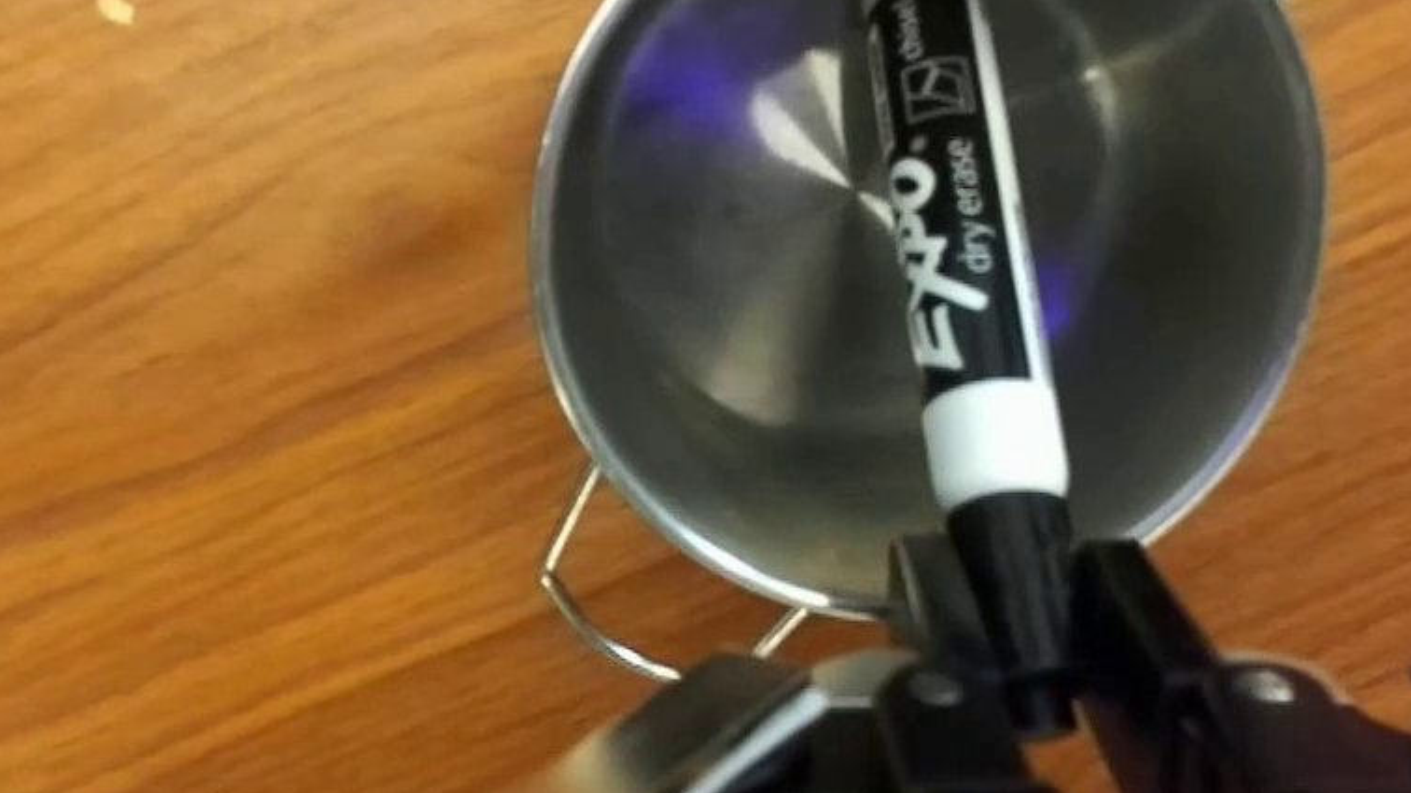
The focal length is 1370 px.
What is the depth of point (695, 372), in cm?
22.5
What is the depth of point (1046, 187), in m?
0.213
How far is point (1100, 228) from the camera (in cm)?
21.1
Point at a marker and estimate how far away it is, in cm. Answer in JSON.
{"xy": [995, 439], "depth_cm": 16.0}
